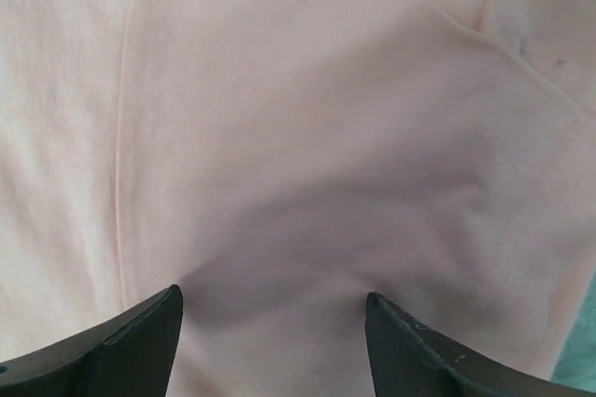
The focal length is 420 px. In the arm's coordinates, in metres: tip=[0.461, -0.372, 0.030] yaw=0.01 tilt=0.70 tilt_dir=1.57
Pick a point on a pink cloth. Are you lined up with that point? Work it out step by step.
Pink cloth: at (288, 154)
Going straight down, the gripper lands at: (273, 292)
Offset right in the image ~ 0.006 m
Offset up in the image ~ 0.051 m
Image right, in the arm's axes = (cos(yaw), sin(yaw)) = (cos(0.01), sin(0.01)) = (1.000, 0.010)
Image up, in the arm's axes = (-sin(yaw), cos(yaw)) = (-0.010, 1.000)
Move = offset right * image right + offset up * image up = 0.006 * (1.000, 0.010) + 0.051 * (-0.010, 1.000) = (0.005, 0.051) m
Target = tip + move = (0.461, -0.372) + (0.005, 0.051) = (0.466, -0.321) m
Length of the move = sqrt(0.005**2 + 0.051**2) = 0.051 m
Lined up (within 0.02 m)? 0.051 >= 0.02, so no
